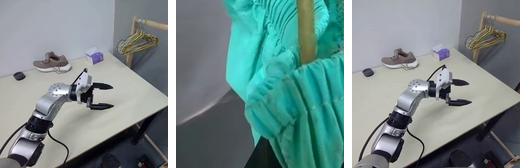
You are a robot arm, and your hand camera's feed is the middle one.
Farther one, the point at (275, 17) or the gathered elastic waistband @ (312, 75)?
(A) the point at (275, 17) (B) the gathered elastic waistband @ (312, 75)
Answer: A
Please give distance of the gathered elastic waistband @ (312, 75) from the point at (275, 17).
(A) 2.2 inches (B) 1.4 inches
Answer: A
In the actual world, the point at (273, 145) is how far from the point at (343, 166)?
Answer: 0.7 inches
